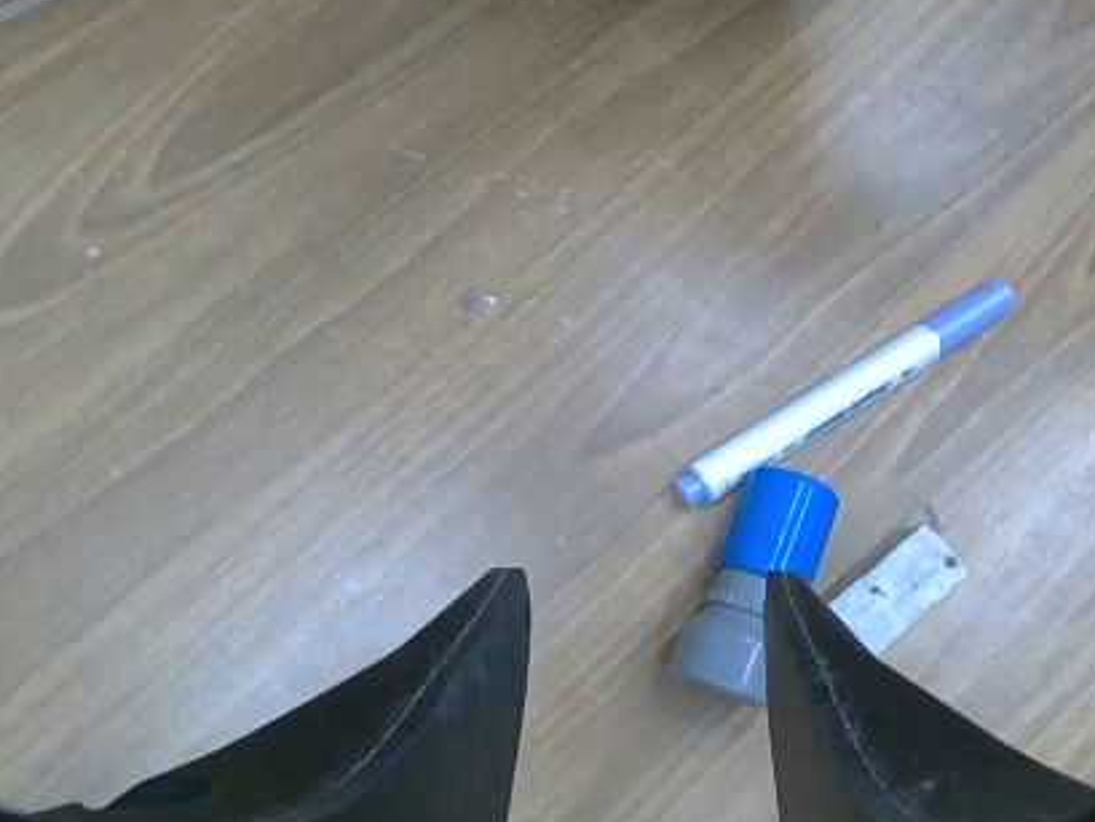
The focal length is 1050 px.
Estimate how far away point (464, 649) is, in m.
0.110
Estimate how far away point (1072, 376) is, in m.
0.339
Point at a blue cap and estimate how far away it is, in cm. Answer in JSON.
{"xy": [785, 510], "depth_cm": 29.1}
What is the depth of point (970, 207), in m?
0.343
